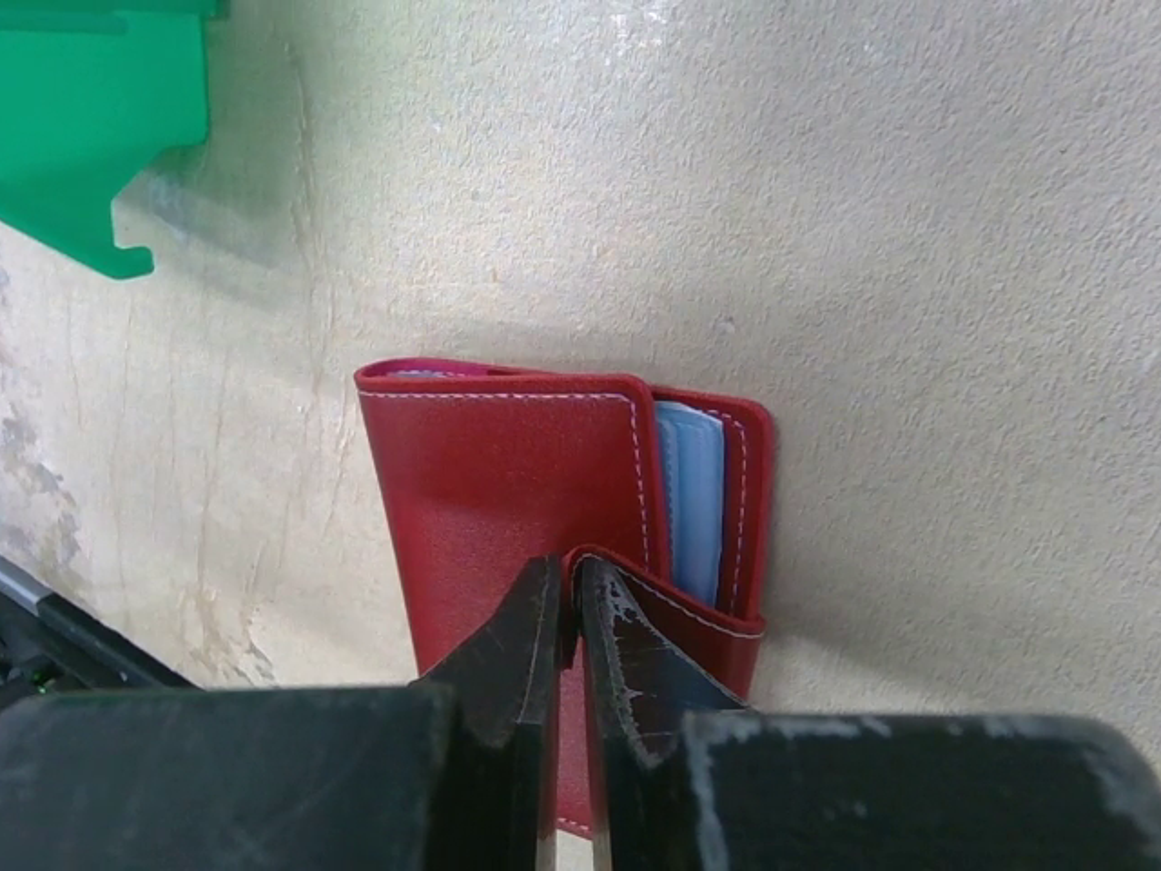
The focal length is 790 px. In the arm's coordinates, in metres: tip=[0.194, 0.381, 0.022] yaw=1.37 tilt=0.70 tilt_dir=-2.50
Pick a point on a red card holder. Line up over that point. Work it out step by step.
Red card holder: pixel (501, 472)
Where the gripper would land: (617, 551)
Error right in the picture: about -0.018 m
Error up in the picture: about 0.019 m
Picture right, in the arm's axes = (cos(yaw), sin(yaw)) = (cos(1.37), sin(1.37)) = (0.199, 0.980)
Picture up, in the arm's axes = (-sin(yaw), cos(yaw)) = (-0.980, 0.199)
Move = error right * picture right + error up * picture up = -0.018 * (0.199, 0.980) + 0.019 * (-0.980, 0.199) = (-0.022, -0.014) m
Target = tip + move = (0.194, 0.381) + (-0.022, -0.014) = (0.172, 0.367) m
Distance to move = sqrt((-0.022)^2 + (-0.014)^2) = 0.026 m
Lined up to begin with (within 0.02 m)? 0.026 >= 0.02, so no
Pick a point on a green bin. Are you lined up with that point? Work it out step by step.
Green bin: pixel (20, 109)
Where the gripper would land: (617, 551)
Error right in the picture: about -0.095 m
Error up in the picture: about 0.084 m
Picture right, in the arm's axes = (cos(yaw), sin(yaw)) = (cos(1.37), sin(1.37)) = (0.199, 0.980)
Picture up, in the arm's axes = (-sin(yaw), cos(yaw)) = (-0.980, 0.199)
Move = error right * picture right + error up * picture up = -0.095 * (0.199, 0.980) + 0.084 * (-0.980, 0.199) = (-0.101, -0.076) m
Target = tip + move = (0.194, 0.381) + (-0.101, -0.076) = (0.093, 0.305) m
Distance to move = sqrt((-0.101)^2 + (-0.076)^2) = 0.126 m
Lined up (within 0.02 m)? 0.126 >= 0.02, so no
